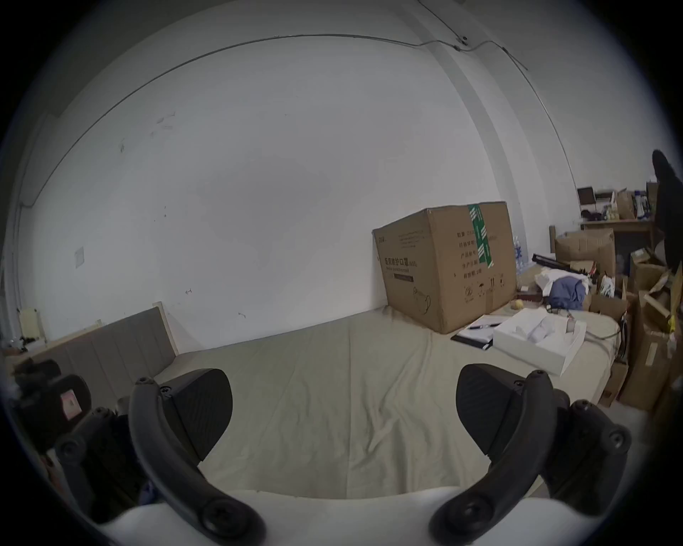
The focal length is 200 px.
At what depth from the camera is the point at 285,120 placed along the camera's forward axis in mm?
1106

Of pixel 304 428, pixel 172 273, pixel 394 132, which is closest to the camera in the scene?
pixel 304 428

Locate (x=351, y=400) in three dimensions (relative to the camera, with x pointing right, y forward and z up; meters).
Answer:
(0.028, 0.480, -0.344)

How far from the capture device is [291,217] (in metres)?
1.164

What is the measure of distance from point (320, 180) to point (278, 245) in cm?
48.6

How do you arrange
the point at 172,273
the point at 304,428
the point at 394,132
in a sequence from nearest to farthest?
the point at 304,428
the point at 172,273
the point at 394,132

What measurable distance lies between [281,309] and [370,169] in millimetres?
1069

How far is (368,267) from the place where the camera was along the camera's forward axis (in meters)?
1.273

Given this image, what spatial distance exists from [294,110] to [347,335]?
1512 mm

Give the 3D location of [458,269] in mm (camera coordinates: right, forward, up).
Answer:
(454, 703, 15)

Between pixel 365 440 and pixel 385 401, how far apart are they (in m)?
0.129

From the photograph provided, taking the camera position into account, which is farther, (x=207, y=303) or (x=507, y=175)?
(x=507, y=175)

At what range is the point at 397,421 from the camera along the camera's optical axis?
0.366 m

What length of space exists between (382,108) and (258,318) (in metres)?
1.773

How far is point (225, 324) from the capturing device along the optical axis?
1111mm

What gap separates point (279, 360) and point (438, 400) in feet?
2.128

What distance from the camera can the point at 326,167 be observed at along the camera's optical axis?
3.880 feet

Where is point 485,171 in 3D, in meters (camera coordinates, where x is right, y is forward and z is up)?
(1.357, 1.427, 0.958)

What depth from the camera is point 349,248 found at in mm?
1243

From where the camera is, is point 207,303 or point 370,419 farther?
point 207,303

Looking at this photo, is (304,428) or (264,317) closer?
(304,428)

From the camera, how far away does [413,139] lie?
127.7 cm

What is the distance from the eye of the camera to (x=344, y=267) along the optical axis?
1.244 meters
